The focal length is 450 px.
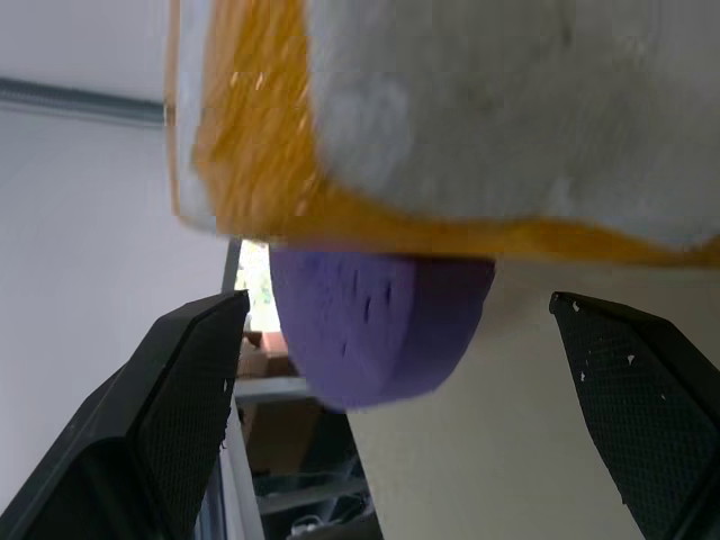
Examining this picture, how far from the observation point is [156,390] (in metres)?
0.063

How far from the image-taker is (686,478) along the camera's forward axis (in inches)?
2.45

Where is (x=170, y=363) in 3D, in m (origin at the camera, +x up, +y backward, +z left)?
(-0.014, -0.067, 0.029)

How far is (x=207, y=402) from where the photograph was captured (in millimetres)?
78

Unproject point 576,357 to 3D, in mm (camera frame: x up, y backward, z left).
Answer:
(-17, -90, -44)

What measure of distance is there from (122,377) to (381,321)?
5.3cm

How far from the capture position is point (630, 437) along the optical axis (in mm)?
73

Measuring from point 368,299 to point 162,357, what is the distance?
0.049 metres

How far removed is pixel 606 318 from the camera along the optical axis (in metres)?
0.080

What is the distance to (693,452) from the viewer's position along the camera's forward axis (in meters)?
0.061

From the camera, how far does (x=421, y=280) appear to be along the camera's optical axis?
3.47 inches

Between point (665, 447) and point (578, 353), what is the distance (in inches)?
1.01

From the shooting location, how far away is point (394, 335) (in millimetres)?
96

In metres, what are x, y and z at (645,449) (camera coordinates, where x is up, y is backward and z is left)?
(-0.028, -0.070, -0.046)

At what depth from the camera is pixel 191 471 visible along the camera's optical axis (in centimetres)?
7.1
